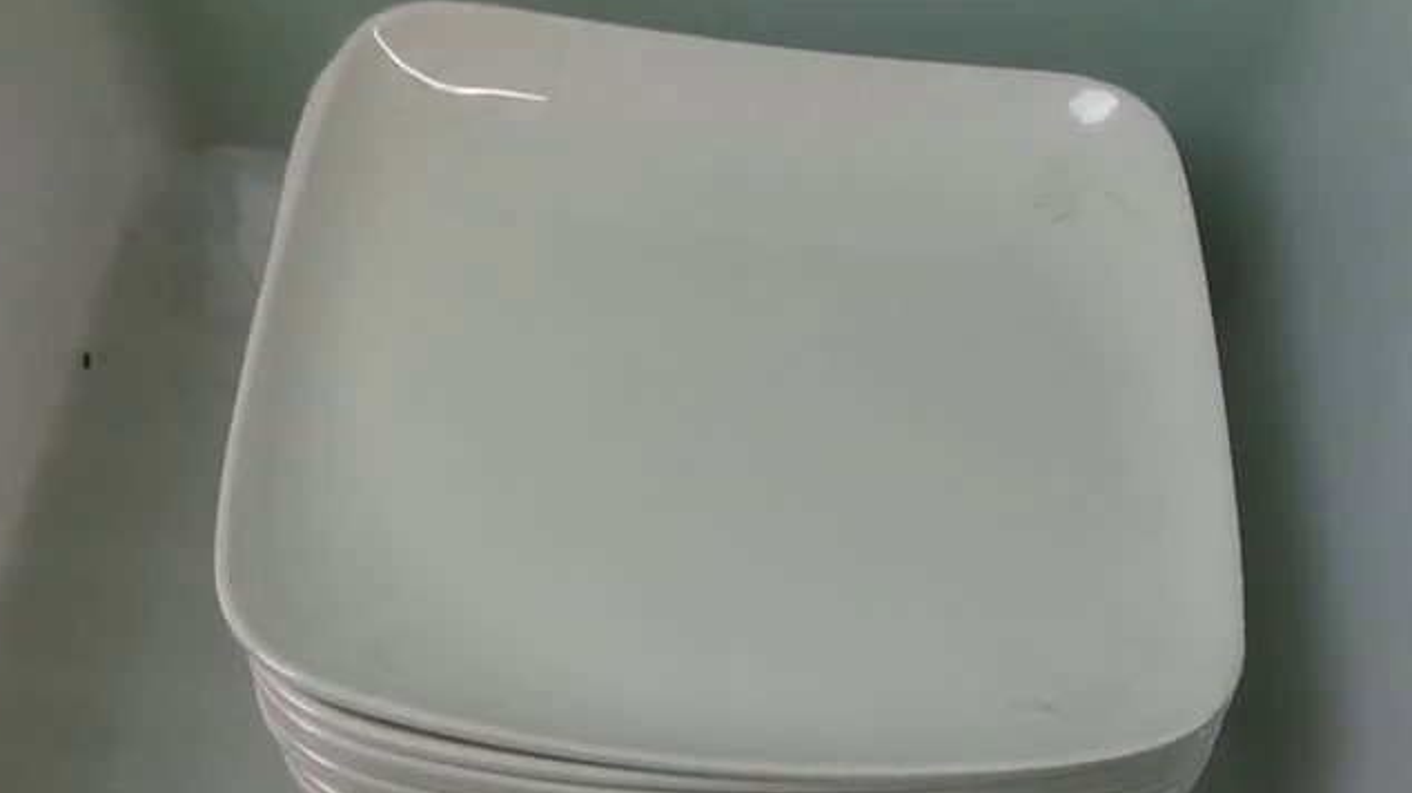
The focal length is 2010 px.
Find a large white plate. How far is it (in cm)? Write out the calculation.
Location: (727, 488)
Edge pixels: (249, 349), (1227, 465)
Apparent size = √((1227 − 249)² + (465 − 349)²) = 985 px
True size ≈ 23.3 cm
Distance = focal length × true size / apparent size = 2010 × 23.3 / 985 = 47.5 cm
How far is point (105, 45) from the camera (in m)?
0.559
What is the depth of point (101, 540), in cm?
52.9
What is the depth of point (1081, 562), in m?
0.482
